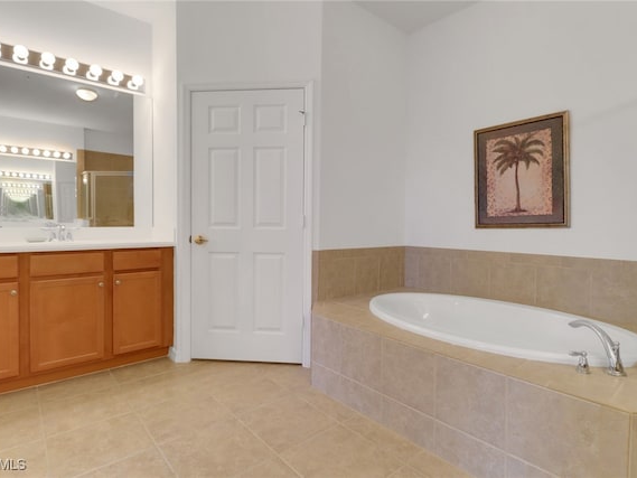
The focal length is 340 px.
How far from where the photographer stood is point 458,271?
8.60ft

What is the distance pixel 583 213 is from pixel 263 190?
1.99m

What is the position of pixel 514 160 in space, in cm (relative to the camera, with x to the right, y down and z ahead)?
(130, -52, 230)

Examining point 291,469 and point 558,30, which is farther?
point 558,30

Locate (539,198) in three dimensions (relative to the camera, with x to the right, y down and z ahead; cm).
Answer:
(139, -26, 220)

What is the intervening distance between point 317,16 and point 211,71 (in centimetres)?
83

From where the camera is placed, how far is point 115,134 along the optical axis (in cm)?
272

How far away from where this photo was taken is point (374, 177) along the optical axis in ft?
8.88

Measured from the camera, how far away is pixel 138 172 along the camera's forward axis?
2805 millimetres

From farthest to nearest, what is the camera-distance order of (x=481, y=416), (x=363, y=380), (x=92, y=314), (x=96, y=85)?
1. (x=96, y=85)
2. (x=92, y=314)
3. (x=363, y=380)
4. (x=481, y=416)

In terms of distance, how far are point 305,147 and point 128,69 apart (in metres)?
1.72

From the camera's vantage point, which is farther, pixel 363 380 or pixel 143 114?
pixel 143 114

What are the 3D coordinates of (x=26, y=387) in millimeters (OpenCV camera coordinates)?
(-1767, 899, 1977)

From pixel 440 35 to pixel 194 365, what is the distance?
3.14 meters

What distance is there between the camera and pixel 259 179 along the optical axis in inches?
95.3

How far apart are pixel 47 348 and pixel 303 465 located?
1.72 metres

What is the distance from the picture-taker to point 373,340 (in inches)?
68.5

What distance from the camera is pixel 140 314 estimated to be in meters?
2.35

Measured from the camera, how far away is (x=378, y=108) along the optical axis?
8.89 ft

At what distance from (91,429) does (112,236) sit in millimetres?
1539

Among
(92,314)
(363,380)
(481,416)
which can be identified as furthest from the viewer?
(92,314)

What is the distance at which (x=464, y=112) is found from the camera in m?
2.58
